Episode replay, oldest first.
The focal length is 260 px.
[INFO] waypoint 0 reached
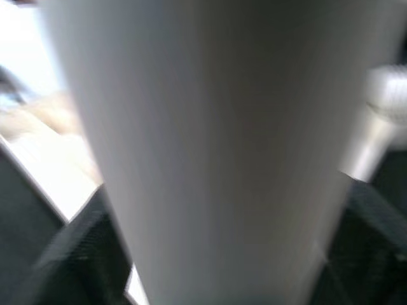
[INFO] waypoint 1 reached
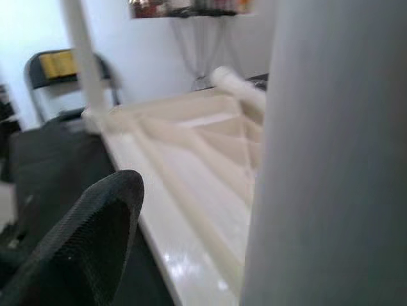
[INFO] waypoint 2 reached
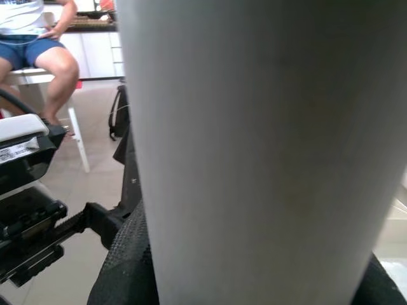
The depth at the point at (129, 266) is 0.060 m.
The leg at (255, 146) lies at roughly 0.045 m from the camera.
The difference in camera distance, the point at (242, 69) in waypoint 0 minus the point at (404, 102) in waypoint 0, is -0.225 m.
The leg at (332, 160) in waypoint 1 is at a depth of 0.057 m.
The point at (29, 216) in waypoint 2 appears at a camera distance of 0.148 m.
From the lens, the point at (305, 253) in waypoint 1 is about 0.063 m away.
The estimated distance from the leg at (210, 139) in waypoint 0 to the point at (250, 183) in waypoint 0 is 0.011 m.
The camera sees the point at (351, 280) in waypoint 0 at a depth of 0.064 m.
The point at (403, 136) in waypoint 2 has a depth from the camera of 0.047 m.
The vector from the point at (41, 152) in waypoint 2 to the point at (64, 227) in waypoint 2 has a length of 0.062 m.
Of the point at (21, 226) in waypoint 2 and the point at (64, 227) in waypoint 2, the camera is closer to the point at (21, 226) in waypoint 2.
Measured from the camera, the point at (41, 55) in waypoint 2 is 1.023 m away.
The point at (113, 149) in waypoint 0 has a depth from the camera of 0.049 m.
